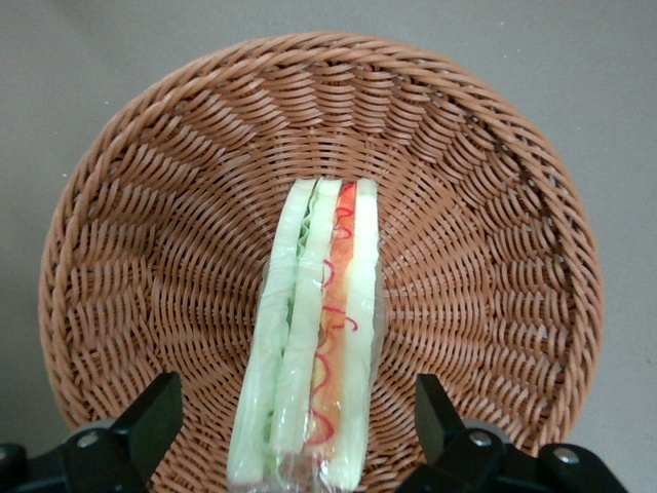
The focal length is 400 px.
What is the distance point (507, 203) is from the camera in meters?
0.218

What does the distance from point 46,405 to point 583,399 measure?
0.337 metres

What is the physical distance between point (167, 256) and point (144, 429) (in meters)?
0.146

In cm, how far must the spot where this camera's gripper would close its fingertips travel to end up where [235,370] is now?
10.8

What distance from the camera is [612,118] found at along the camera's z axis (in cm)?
25.1

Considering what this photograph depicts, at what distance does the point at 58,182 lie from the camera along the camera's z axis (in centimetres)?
25.2

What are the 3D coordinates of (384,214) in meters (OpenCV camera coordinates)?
(0.032, -0.023, 0.239)

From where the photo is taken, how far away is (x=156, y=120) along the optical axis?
0.199 metres

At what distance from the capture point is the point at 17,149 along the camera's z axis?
0.249 m

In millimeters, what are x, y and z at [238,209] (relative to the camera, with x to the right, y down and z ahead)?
(-57, -26, 243)

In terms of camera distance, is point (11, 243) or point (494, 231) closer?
point (494, 231)

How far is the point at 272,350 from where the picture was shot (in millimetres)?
159

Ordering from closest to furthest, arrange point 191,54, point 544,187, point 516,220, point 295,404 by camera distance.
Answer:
point 295,404
point 544,187
point 516,220
point 191,54

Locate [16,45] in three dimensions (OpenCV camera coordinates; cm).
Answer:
(-19.0, -12.5, 24.1)

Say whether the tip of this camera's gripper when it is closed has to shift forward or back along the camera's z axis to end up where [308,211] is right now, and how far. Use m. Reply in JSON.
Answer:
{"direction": "forward", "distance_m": 0.038}

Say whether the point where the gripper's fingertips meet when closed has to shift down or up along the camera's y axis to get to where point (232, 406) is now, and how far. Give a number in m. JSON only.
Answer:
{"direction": "down", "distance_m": 0.048}

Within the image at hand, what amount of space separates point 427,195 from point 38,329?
26.9cm

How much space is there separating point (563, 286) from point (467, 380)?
87 millimetres

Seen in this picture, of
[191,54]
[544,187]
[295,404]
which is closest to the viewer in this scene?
[295,404]

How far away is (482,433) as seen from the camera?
104mm

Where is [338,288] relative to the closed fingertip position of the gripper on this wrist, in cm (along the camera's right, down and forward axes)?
(1.5, -3.6, 1.1)

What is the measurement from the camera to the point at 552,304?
21.5 cm

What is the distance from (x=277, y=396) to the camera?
0.148 meters

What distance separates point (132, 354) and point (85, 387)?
3.0 centimetres

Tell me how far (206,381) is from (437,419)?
182 millimetres

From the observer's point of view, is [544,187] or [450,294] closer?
[544,187]

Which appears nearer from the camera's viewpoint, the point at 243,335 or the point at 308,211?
the point at 308,211
